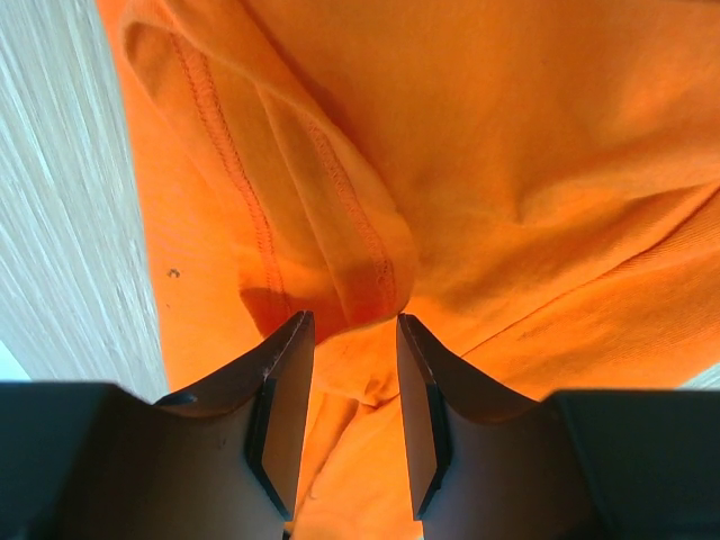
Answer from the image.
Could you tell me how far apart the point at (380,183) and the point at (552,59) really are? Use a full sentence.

The distance from the point at (380,183) to the point at (552,59) is 57 mm.

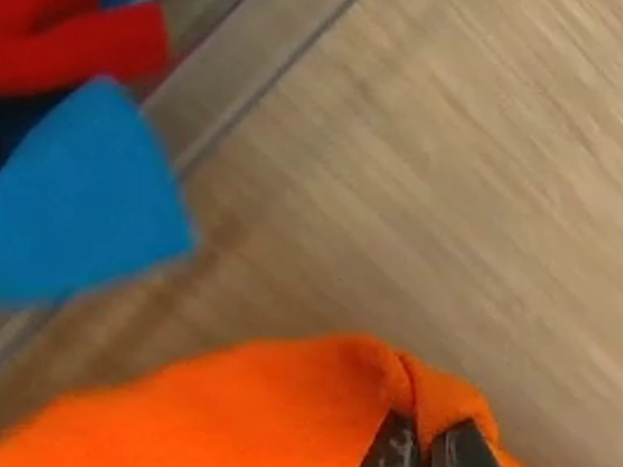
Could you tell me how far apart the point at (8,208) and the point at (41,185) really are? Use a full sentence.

The distance from the point at (8,208) to the point at (41,185) is 7 mm.

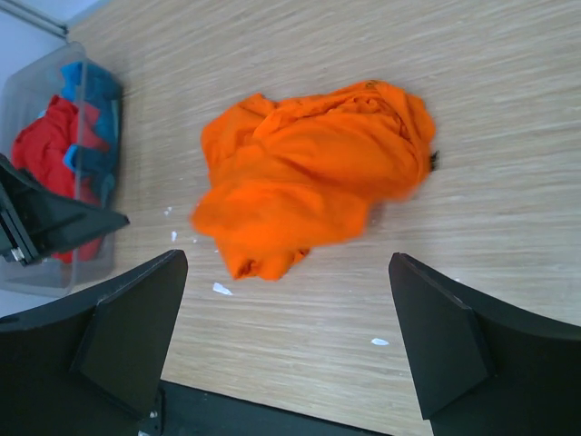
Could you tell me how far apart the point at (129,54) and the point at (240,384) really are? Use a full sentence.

The distance from the point at (129,54) to the point at (240,384) is 600 mm.

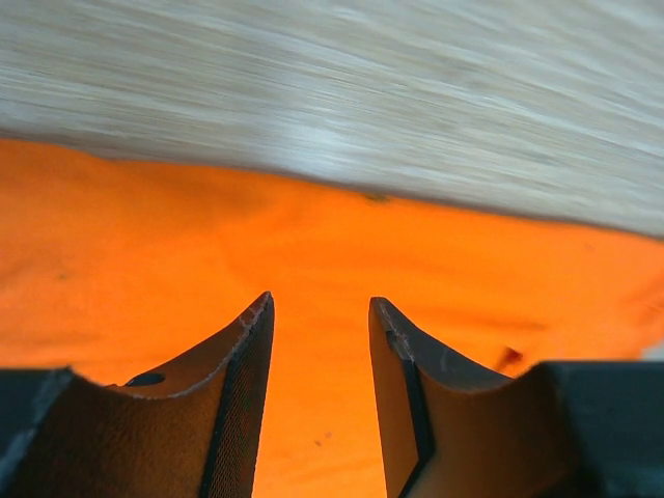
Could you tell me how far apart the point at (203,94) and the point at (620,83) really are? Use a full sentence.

The distance from the point at (203,94) to the point at (620,83) is 245 mm.

